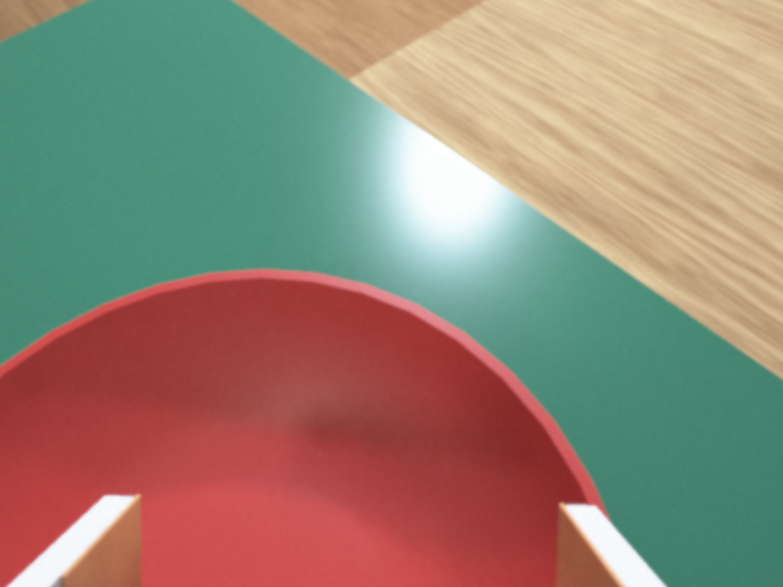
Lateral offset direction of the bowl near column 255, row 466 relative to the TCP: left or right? Left.
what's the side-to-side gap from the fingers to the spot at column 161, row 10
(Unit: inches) Left by 4.3 inches.
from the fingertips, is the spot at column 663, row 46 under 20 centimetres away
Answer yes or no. No.
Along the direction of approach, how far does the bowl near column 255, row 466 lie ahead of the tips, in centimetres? 5.7 centimetres.
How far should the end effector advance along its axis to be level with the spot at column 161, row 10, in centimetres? 21.2 centimetres.
